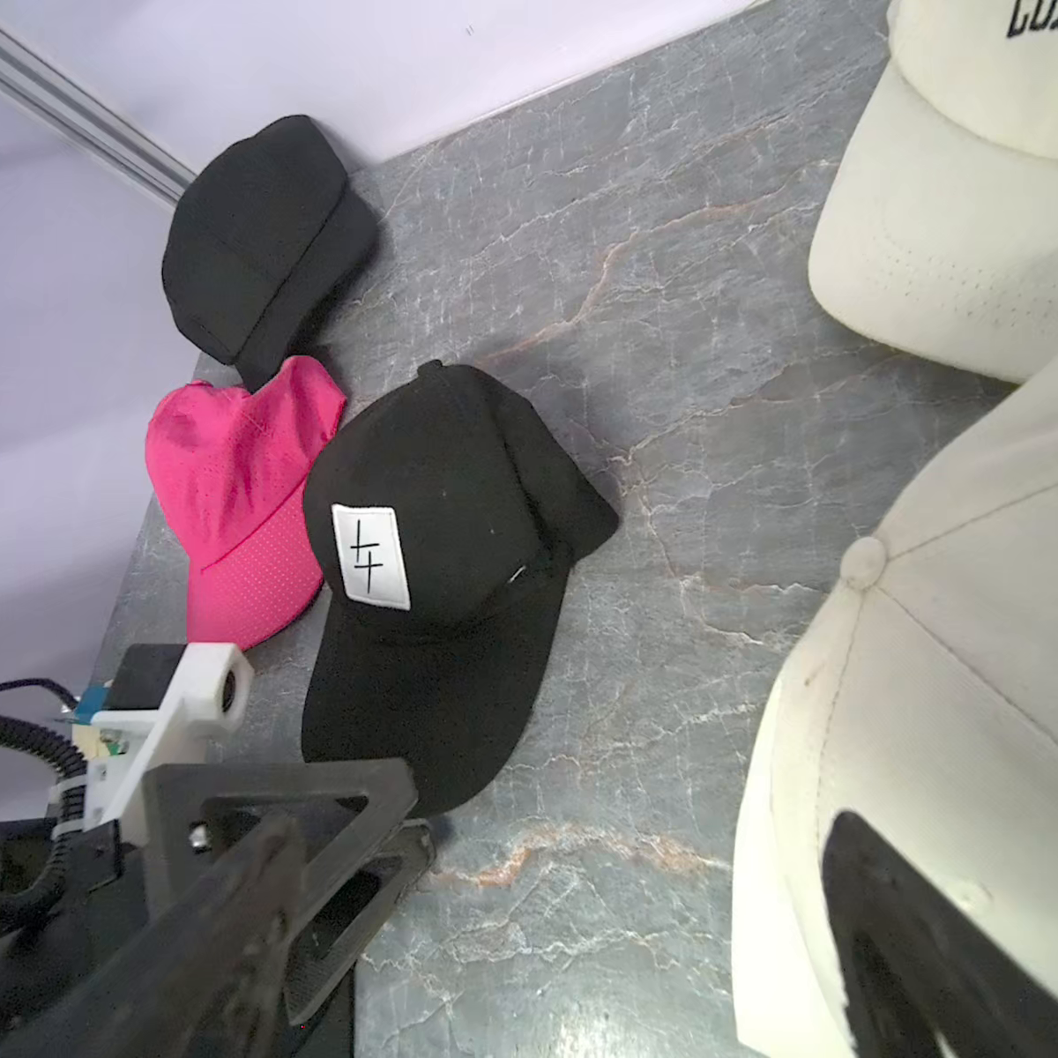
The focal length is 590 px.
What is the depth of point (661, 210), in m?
0.326
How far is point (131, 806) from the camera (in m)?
0.202
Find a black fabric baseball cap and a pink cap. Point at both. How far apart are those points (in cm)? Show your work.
Black fabric baseball cap: at (455, 516), depth ≈ 27.6 cm
Pink cap: at (231, 443), depth ≈ 40.1 cm
Gap across the image ≈ 17.9 cm
Depth gap = 40.1 - 27.6 = 12.5 cm
Distance = sqrt(gap across the image^2 + depth gap^2) = sqrt(17.9^2 + 12.5^2) = 21.8 cm
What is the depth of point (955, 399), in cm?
22.3
